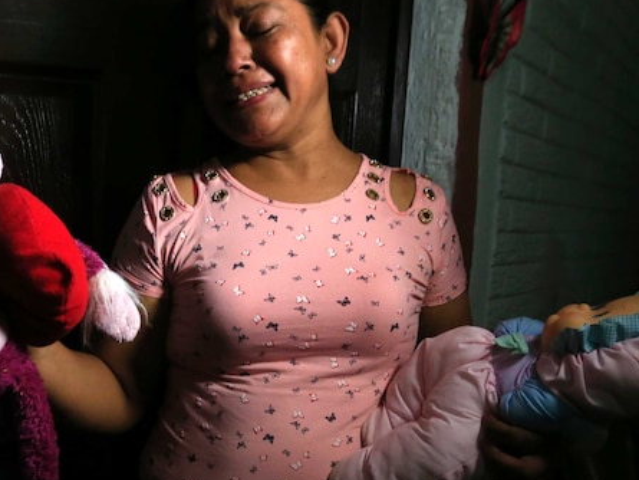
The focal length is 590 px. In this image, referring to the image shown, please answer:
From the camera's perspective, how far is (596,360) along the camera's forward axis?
0.69 m

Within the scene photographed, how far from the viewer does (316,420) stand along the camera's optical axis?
2.55ft

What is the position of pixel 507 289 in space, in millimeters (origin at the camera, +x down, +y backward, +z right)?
(115, -1492, 424)

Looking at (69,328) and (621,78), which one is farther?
(621,78)

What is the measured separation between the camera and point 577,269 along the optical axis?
2117 millimetres

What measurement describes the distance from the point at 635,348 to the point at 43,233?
0.60m

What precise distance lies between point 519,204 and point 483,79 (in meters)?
0.38

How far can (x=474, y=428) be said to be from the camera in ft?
2.42

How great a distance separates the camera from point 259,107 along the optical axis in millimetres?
788

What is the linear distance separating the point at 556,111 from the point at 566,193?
0.92 feet

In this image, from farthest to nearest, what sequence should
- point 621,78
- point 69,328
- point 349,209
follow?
point 621,78 → point 349,209 → point 69,328

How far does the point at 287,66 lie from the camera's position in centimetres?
79

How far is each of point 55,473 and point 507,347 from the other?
1.74ft

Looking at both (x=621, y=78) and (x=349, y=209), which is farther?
(x=621, y=78)

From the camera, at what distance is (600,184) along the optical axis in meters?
2.30

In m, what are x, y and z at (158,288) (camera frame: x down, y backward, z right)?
(0.06, -0.77, -0.22)

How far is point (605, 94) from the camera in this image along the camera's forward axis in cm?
224

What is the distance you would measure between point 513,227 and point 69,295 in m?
1.22

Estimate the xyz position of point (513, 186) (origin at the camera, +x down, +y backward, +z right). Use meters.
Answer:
(-0.12, -1.48, 0.43)

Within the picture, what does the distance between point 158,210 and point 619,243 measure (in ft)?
7.79

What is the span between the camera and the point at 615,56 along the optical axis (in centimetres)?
231

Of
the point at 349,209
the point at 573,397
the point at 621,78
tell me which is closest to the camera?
the point at 573,397

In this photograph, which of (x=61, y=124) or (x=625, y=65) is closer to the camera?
(x=61, y=124)
